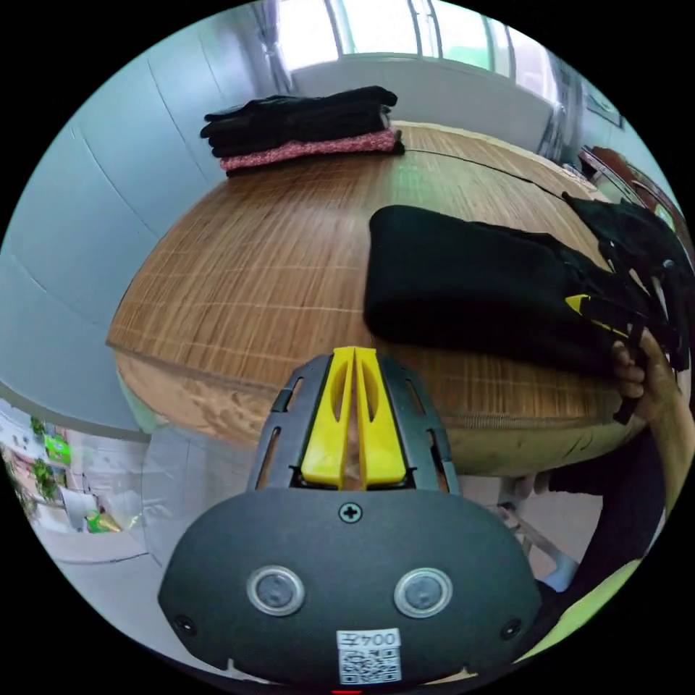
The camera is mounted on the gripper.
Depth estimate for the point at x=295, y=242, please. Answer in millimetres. about 271 millimetres
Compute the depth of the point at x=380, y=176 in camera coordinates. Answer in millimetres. about 339 millimetres
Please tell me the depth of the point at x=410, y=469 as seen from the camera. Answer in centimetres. about 6.3 centimetres
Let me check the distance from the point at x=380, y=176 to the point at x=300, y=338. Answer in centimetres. about 40.8 centimetres
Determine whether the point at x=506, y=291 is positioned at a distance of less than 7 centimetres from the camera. no
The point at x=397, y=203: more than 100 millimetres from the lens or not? yes
